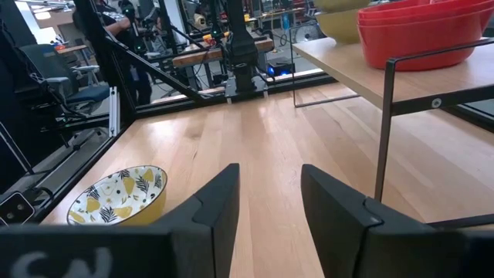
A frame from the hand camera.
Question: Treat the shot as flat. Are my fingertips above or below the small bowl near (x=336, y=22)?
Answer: below

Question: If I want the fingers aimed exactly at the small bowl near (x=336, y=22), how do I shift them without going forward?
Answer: right by 14.3 cm and up by 9.4 cm

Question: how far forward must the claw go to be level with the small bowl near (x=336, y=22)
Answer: about 38.0 cm

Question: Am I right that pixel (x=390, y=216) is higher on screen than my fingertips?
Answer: no

